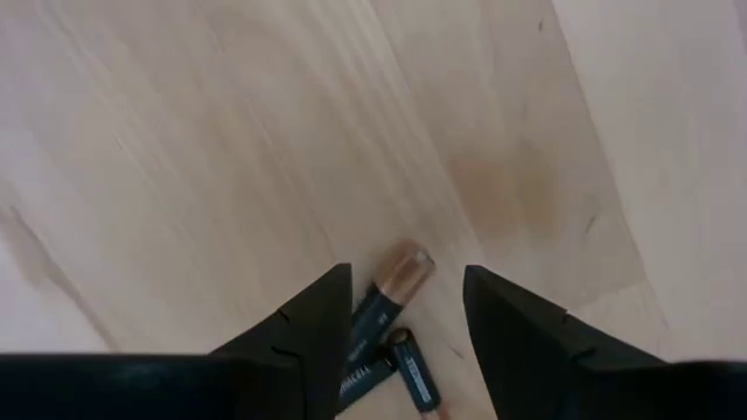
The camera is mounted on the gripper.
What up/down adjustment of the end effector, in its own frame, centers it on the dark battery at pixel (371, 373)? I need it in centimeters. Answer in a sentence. The gripper's vertical error to the dark battery at pixel (371, 373), expressed in its own frame, is 4.6 centimeters down.
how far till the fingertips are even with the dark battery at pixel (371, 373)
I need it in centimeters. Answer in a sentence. The gripper's remaining advance to be level with the dark battery at pixel (371, 373) is 1.0 centimeters.
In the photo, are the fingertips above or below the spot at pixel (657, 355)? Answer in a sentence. In the photo, the fingertips are above the spot at pixel (657, 355).
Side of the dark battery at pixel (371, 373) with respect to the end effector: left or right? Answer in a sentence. To grasp the dark battery at pixel (371, 373), the jaws have to slide left.
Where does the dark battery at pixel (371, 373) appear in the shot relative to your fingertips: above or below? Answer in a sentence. The dark battery at pixel (371, 373) appears below the fingertips in the shot.
